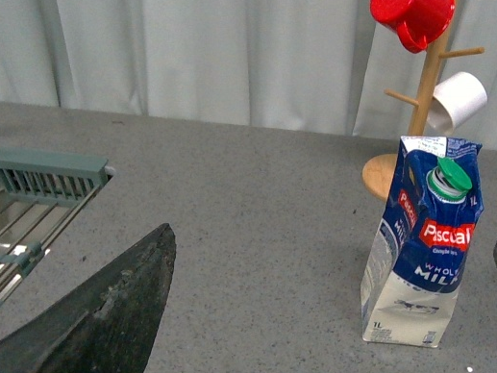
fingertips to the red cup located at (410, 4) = 14.4 inches
